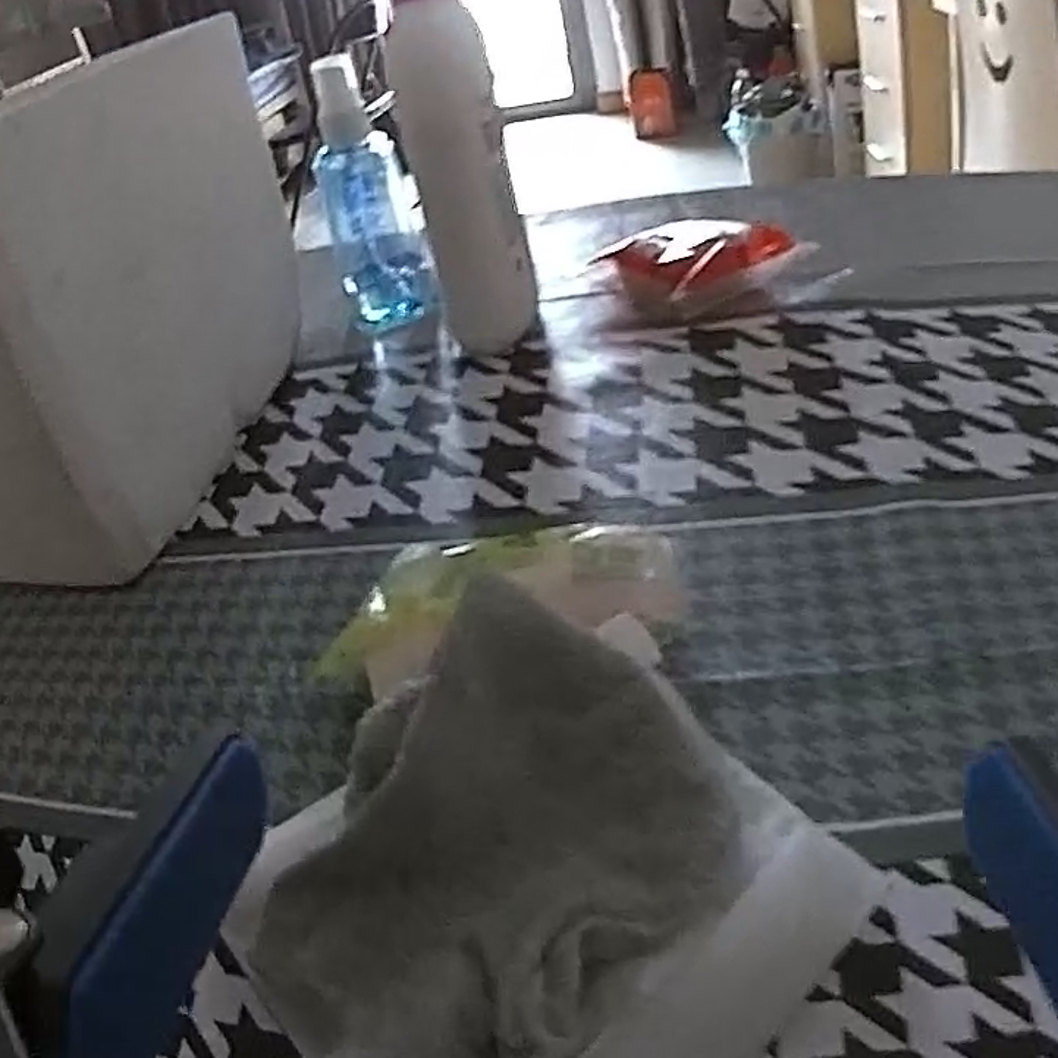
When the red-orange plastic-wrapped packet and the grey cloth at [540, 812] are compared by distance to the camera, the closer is the grey cloth.
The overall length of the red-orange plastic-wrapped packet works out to 3.0 inches.
